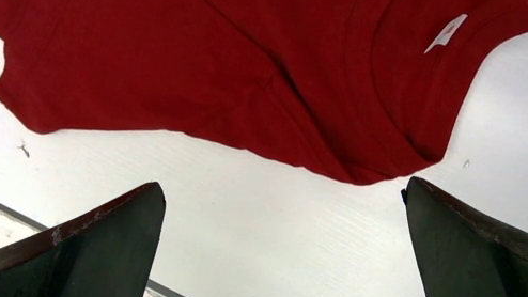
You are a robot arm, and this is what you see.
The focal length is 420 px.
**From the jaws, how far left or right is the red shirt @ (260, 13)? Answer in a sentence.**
It's 21 millimeters left.

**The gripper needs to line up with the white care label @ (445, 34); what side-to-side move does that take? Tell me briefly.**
Roughly 100 millimeters right.

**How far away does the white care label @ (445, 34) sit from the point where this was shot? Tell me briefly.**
Around 271 millimeters.

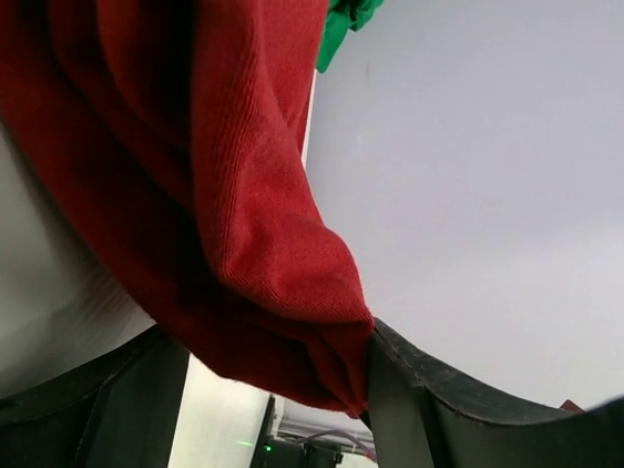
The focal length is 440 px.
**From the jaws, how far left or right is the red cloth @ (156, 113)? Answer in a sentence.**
It's 21 millimeters left.

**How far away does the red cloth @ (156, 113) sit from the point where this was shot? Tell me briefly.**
Around 85 millimeters.

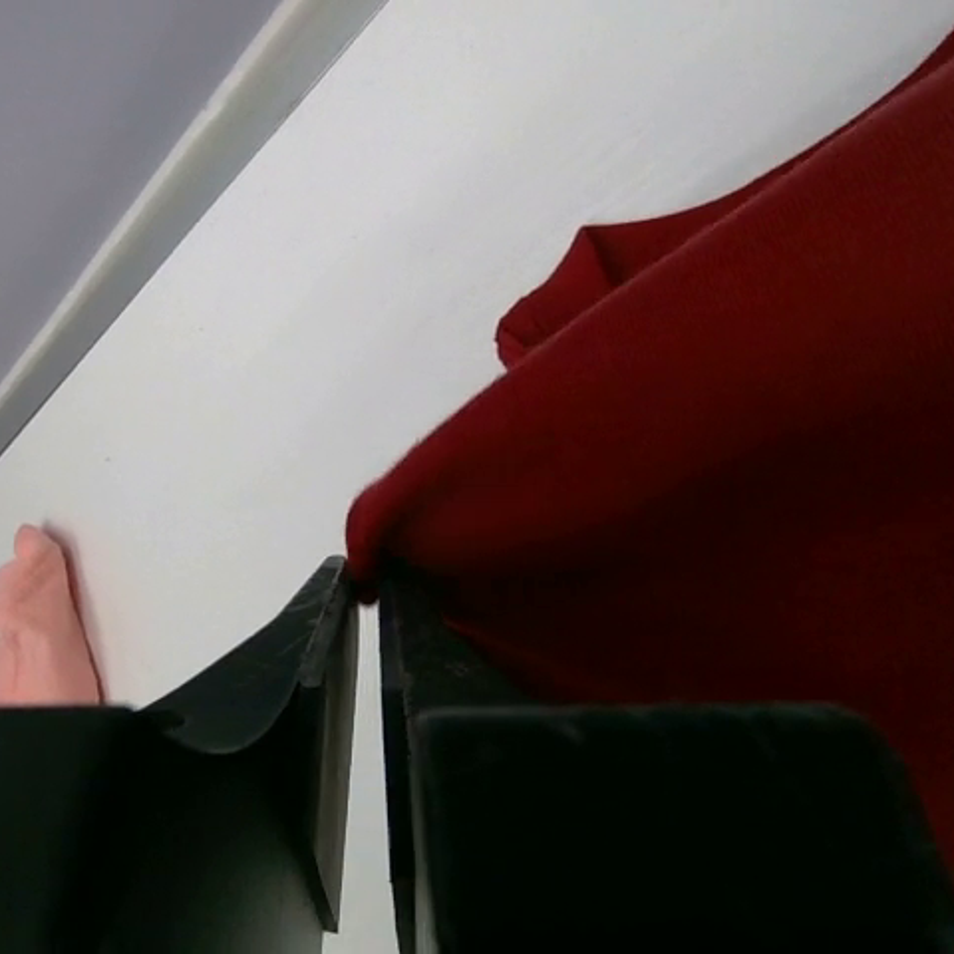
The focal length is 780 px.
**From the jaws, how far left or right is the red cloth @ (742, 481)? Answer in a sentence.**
It's 69 millimeters right.

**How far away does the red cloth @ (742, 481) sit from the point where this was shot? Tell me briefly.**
Around 143 millimeters.

